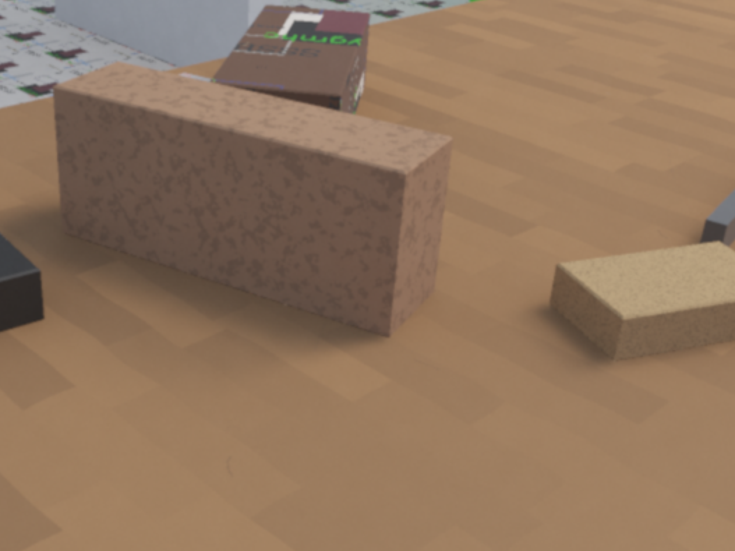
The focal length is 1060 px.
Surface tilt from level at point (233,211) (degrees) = 90 degrees
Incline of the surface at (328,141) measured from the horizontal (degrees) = 0 degrees
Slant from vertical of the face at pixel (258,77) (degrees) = 90 degrees
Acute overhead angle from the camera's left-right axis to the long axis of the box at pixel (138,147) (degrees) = 26 degrees
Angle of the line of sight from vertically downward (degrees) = 62 degrees
